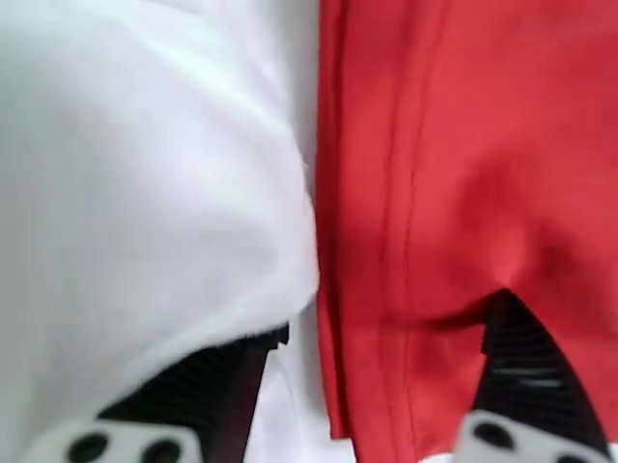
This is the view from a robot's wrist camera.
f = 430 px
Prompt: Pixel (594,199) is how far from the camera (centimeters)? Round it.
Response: 12 centimeters

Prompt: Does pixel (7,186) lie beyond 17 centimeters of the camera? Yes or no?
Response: No

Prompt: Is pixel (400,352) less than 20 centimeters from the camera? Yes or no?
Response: Yes

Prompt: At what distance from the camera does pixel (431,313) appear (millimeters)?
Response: 129 millimeters

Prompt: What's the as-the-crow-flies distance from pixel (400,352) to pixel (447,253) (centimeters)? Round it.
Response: 3 centimeters

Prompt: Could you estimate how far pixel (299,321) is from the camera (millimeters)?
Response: 130 millimeters

